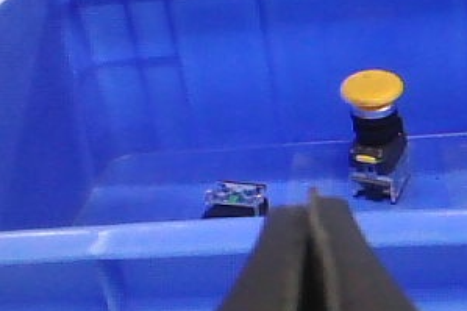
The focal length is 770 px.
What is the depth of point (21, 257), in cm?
22.2
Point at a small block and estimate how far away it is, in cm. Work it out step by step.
Pixel: (233, 196)
Edge pixels: (205, 200), (267, 200)
Size in the image = 267 - 205 = 62 px
Physical size ≈ 3.8 cm
Depth = focal length * physical size / size in the image = 770 * 3.8 / 62 = 47.2 cm
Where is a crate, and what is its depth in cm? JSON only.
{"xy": [35, 243], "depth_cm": 22.7}
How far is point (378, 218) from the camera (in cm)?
22.0
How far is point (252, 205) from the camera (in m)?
0.459
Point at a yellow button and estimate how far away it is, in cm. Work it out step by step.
Pixel: (372, 92)
Edge pixels: (341, 90), (403, 90)
Size in the image = 403 - 341 = 62 px
Physical size ≈ 3.8 cm
Depth = focal length * physical size / size in the image = 770 * 3.8 / 62 = 47.2 cm
